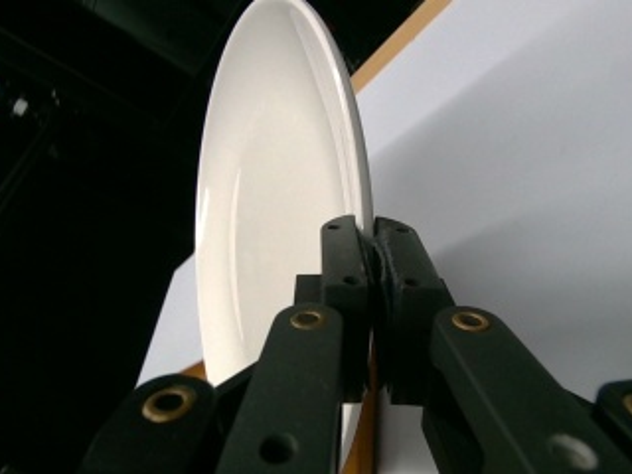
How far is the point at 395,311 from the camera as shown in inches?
3.03

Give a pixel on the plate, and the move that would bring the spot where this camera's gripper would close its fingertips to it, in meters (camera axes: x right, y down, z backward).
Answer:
(277, 186), offset (-0.031, -0.031, -0.102)

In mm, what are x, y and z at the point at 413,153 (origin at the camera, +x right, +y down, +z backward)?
(69, -59, -299)

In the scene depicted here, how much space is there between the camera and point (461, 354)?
0.202 ft

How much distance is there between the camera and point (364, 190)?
107 mm

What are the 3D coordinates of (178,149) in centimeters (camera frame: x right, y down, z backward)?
(-44.4, -28.6, -140.3)

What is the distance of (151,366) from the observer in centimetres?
67.0

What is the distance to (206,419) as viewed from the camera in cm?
5.5

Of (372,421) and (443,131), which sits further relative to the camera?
(443,131)

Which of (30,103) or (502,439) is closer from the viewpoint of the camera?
(502,439)

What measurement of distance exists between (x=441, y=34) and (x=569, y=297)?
261 mm

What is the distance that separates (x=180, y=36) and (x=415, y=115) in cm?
121.0

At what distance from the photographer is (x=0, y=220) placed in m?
1.24

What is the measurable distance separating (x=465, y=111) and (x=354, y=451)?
0.681ft

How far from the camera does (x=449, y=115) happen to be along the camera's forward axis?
281 millimetres

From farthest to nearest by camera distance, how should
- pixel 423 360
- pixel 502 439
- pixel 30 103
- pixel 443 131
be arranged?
pixel 30 103
pixel 443 131
pixel 423 360
pixel 502 439

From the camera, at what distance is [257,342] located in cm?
22.3

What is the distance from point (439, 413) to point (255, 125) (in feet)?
0.61
